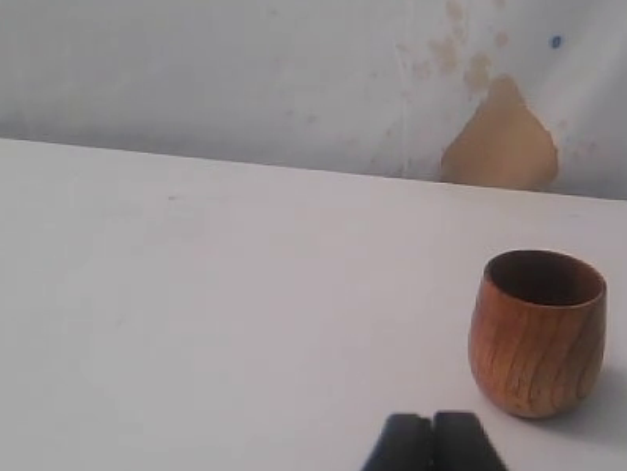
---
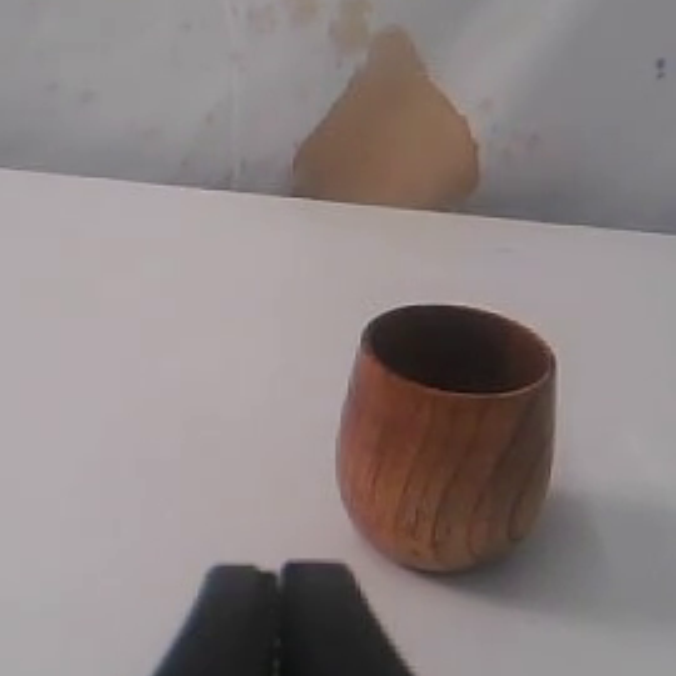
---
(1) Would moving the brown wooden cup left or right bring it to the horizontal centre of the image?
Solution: left
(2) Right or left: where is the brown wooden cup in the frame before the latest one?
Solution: right
